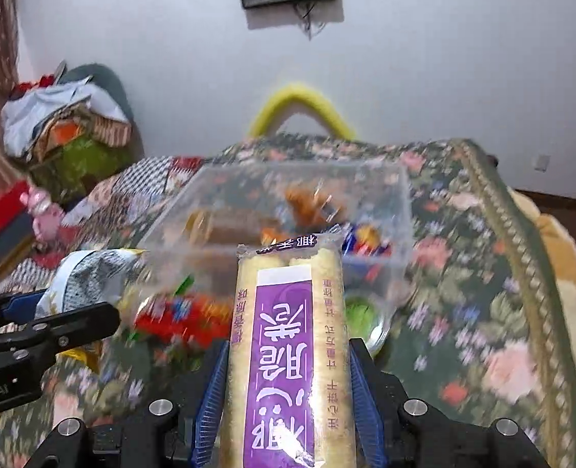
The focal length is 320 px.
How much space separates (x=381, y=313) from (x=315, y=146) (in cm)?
55.7

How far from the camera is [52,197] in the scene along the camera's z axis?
54.48 inches

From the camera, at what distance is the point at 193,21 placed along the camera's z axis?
120.1 cm

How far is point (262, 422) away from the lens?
0.085 meters

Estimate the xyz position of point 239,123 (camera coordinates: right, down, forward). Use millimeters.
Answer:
(-237, -554, 1498)

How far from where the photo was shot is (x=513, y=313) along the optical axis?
23.1 cm

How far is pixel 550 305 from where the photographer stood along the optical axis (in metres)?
0.230

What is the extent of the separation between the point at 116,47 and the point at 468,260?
1816 mm

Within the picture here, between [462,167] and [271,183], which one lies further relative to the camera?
[462,167]

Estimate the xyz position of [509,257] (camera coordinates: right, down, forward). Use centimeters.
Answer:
(24.6, 1.9, 29.0)

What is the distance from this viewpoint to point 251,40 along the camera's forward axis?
1.233 metres

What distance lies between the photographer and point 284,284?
119 millimetres

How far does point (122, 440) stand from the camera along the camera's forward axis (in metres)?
0.056

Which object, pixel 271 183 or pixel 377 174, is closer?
pixel 377 174

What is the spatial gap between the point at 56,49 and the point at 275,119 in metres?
1.489

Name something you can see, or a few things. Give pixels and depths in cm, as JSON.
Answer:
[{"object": "long purple-labelled wafer pack", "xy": [284, 367], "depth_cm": 9.7}]

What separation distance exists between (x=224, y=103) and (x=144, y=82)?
0.476 metres
